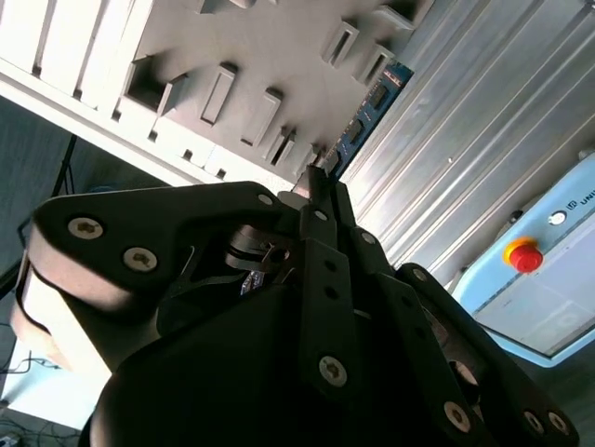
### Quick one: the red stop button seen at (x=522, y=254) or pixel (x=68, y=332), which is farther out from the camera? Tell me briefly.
The red stop button seen at (x=522, y=254) is the farther one.

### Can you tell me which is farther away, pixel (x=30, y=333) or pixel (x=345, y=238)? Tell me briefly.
Pixel (x=345, y=238) sits farther back.

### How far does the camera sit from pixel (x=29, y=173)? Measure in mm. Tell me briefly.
1319 millimetres, roughly.

